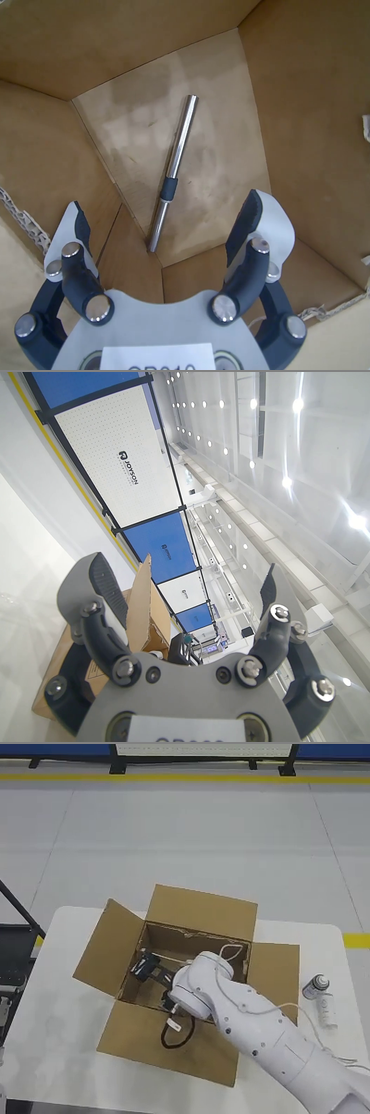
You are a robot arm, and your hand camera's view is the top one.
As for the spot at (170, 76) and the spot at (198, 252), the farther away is the spot at (198, 252).
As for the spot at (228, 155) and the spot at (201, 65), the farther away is the spot at (228, 155).
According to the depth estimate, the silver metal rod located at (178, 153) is 24.3 cm from the camera.
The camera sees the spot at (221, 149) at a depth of 26.4 cm.
